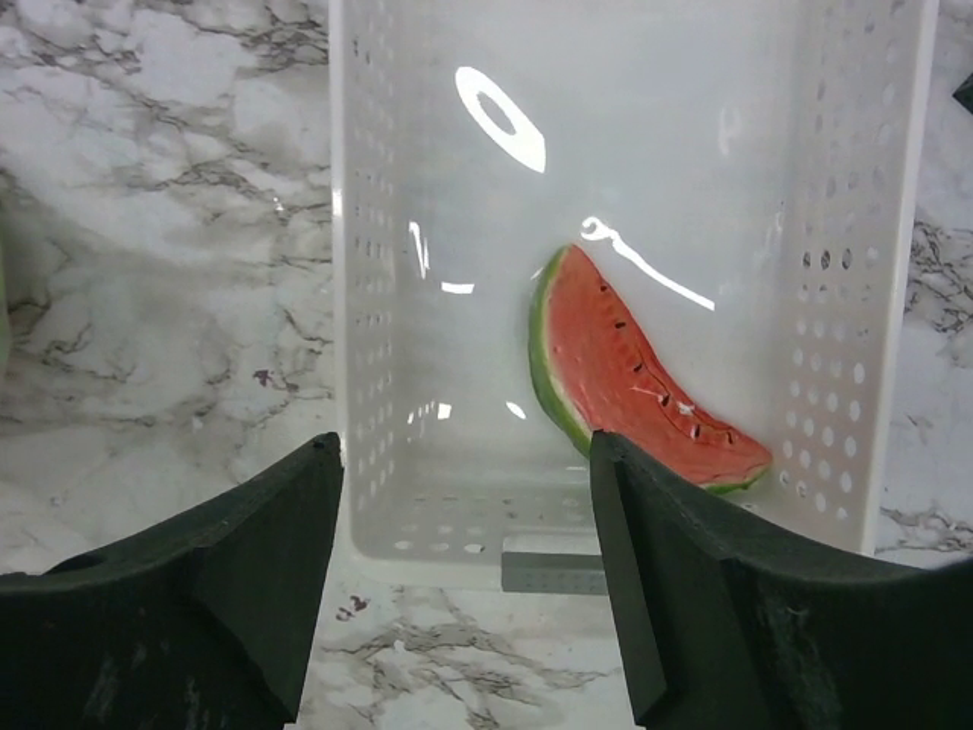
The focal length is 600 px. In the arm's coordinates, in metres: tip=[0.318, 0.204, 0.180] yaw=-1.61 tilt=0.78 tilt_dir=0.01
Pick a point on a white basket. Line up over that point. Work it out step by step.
White basket: at (741, 136)
Going straight down, the gripper lands at: (496, 378)
Gap right in the picture ≈ 0.120 m
Gap up in the picture ≈ 0.117 m
Picture right, in the arm's axes = (cos(yaw), sin(yaw)) = (cos(-1.61), sin(-1.61)) = (-0.039, -0.999)
Picture up, in the arm's axes = (-sin(yaw), cos(yaw)) = (0.999, -0.039)
Move = gap right · picture right + gap up · picture up = 0.120 · (-0.039, -0.999) + 0.117 · (0.999, -0.039) = (0.112, -0.124) m
New position = tip + move = (0.318, 0.204) + (0.112, -0.124) = (0.430, 0.080) m
Length of the move = √(0.112² + (-0.124)²) = 0.167 m
Lined up already (within 0.02 m)? 0.167 ≥ 0.02, so no
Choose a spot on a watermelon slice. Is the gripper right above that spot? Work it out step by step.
Watermelon slice: at (599, 376)
Going straight down, the gripper lands at: (496, 378)
Gap right in the picture ≈ 0.049 m
Gap up in the picture ≈ 0.004 m
Picture right, in the arm's axes = (cos(yaw), sin(yaw)) = (cos(-1.61), sin(-1.61)) = (-0.039, -0.999)
Picture up, in the arm's axes = (-sin(yaw), cos(yaw)) = (0.999, -0.039)
Move = gap right · picture right + gap up · picture up = 0.049 · (-0.039, -0.999) + 0.004 · (0.999, -0.039) = (0.002, -0.049) m
New position = tip + move = (0.318, 0.204) + (0.002, -0.049) = (0.320, 0.155) m
Length of the move = √(0.002² + (-0.049)²) = 0.049 m
Lined up (within 0.02 m)? 0.049 ≥ 0.02, so no
